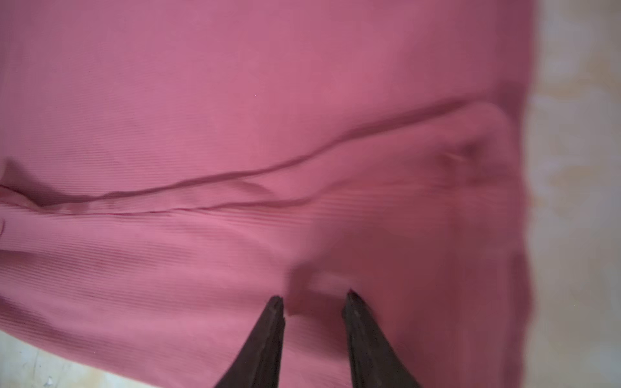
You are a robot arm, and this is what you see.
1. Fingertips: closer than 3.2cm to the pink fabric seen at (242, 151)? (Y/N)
N.
